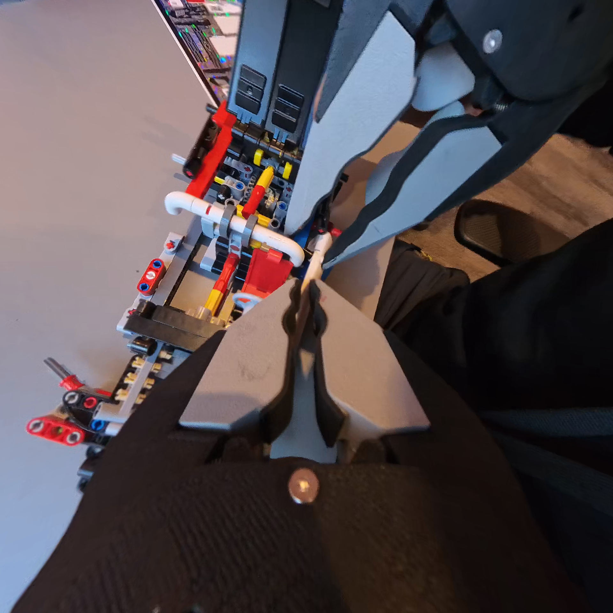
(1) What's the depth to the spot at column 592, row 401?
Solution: Roughly 136 mm.
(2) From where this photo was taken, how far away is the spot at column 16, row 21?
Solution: 190 mm, roughly.
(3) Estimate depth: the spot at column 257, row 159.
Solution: It's 161 mm away.
